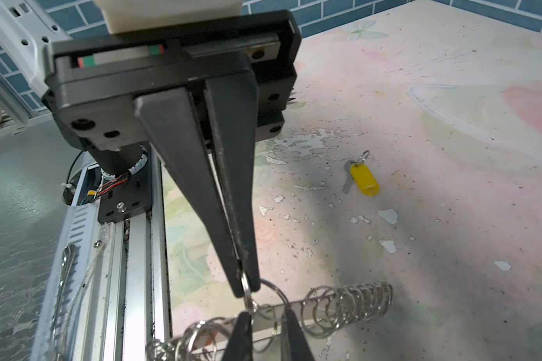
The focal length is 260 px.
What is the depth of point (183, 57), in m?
0.10
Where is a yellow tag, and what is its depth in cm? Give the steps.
Position in the image: (361, 174)
Opposite edges: (355, 164), (374, 195)
Size in pixels = sqrt((374 - 355)^2 + (195 - 164)^2) = 36 px
Real size: about 4.4 cm
Distance = focal length * real size / size in pixels = 260 * 4.4 / 36 = 31.8 cm
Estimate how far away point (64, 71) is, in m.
0.09
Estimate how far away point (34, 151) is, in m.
0.51
